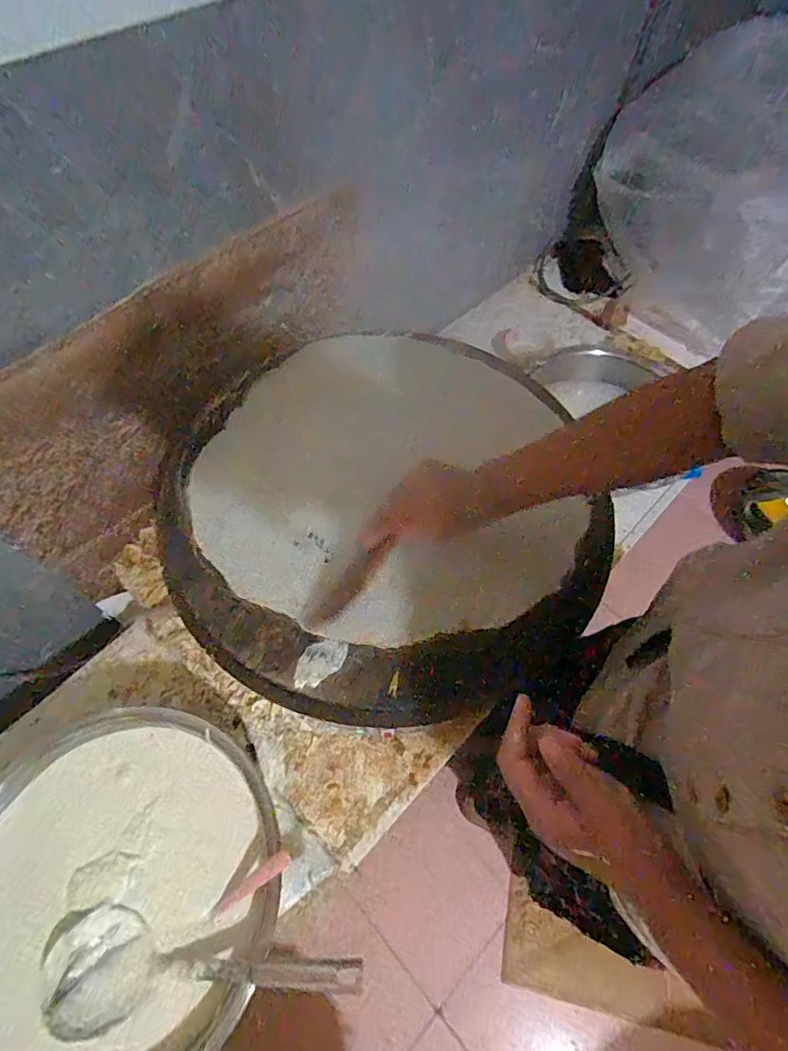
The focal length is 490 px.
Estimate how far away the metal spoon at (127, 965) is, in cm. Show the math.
Opposite edges: (41, 1013), (362, 959)
True span across the line of sight ≈ 36.2 cm
Span in the image = √((362 − 41)² + (1013 − 959)²) = 326 px
Distance = focal length × true span / span in the image = 490 × 36.2 / 326 = 54.4 cm
